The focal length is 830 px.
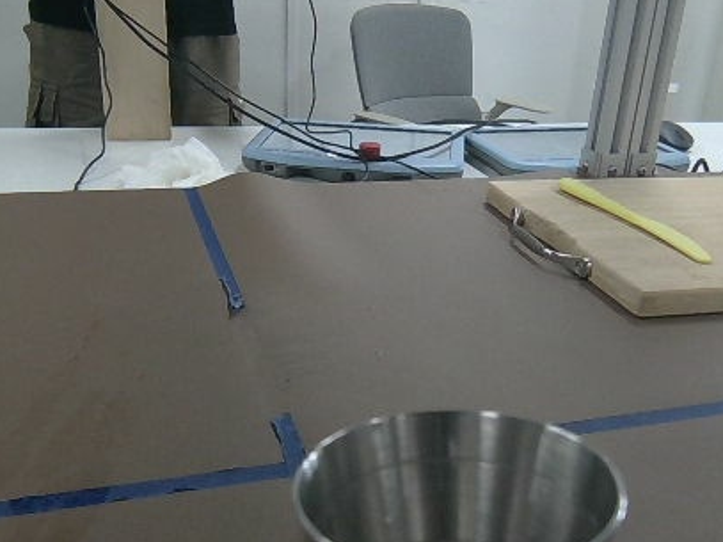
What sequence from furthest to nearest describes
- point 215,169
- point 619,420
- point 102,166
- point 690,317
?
point 102,166
point 215,169
point 690,317
point 619,420

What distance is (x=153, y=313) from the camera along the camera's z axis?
468 mm

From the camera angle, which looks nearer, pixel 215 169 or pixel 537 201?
pixel 537 201

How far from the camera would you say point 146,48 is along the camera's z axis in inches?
47.79

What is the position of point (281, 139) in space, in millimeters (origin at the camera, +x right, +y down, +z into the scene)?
(-112, -185, 1187)

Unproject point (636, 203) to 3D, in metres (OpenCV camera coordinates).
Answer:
(0.220, -0.054, 0.659)

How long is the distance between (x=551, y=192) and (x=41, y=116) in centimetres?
119.2

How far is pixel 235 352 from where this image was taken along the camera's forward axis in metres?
0.430

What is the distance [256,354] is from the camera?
42.9cm

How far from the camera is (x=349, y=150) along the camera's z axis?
114.4 centimetres

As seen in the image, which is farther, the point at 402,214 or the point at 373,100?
the point at 373,100

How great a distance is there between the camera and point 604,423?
38.1cm

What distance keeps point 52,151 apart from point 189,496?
952mm

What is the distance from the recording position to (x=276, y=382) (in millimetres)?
402

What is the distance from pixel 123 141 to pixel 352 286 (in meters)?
0.828

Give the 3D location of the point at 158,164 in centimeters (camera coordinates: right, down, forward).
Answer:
(-24.3, -12.7, 101.4)

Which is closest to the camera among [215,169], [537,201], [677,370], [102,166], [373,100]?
[677,370]

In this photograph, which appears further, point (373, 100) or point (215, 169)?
point (373, 100)

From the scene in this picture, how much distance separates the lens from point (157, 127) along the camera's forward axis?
1254 mm

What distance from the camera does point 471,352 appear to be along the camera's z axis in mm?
443

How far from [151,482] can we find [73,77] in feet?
4.435

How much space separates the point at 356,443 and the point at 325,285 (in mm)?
293

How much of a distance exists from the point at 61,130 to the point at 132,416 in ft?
3.351
